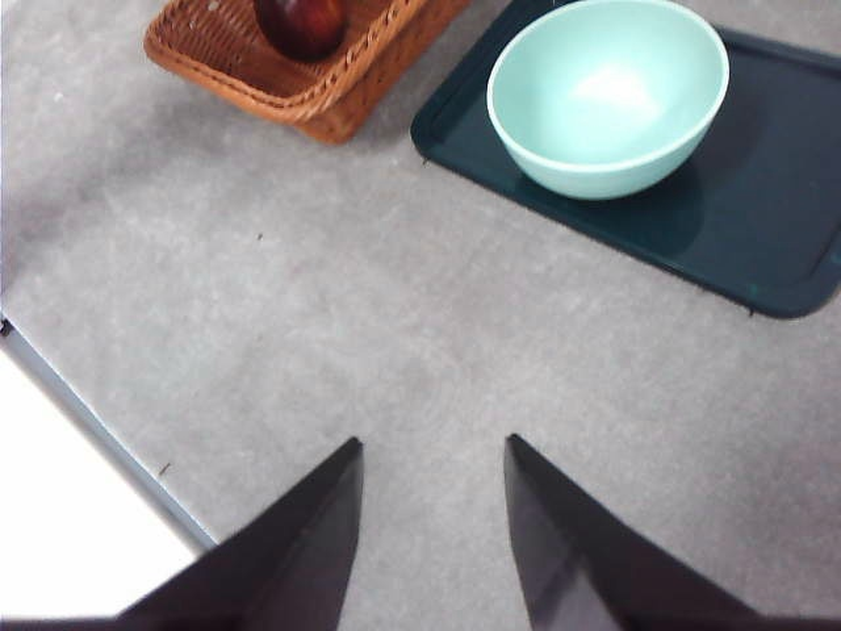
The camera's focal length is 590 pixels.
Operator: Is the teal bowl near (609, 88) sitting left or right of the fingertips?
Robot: Right for the teal bowl.
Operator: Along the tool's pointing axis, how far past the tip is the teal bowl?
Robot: 0.282 m along the approach axis.
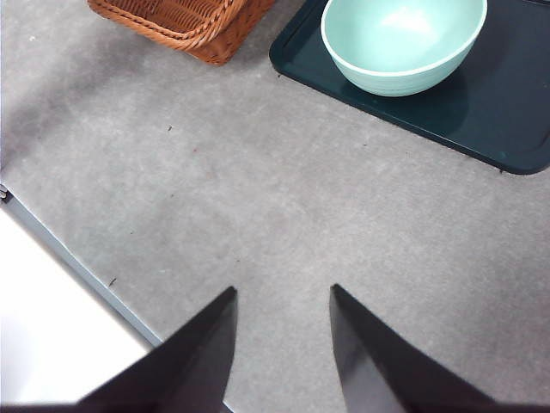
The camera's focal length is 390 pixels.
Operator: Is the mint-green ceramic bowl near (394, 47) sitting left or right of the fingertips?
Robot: Right for the mint-green ceramic bowl.
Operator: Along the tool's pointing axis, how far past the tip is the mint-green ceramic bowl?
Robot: 0.269 m along the approach axis.
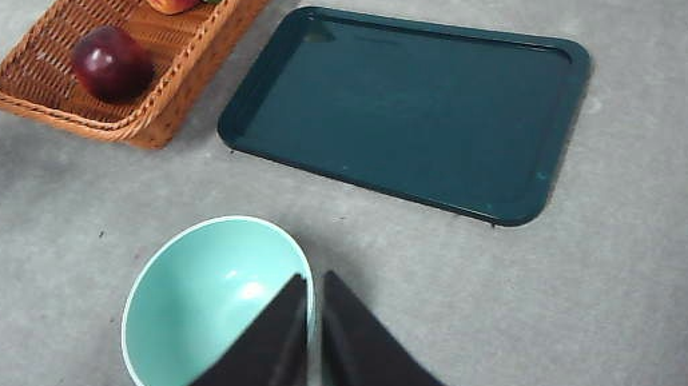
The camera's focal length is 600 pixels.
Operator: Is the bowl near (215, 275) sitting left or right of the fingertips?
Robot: Left for the bowl near (215, 275).
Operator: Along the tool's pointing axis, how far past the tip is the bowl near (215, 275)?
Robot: 0.257 m along the approach axis.
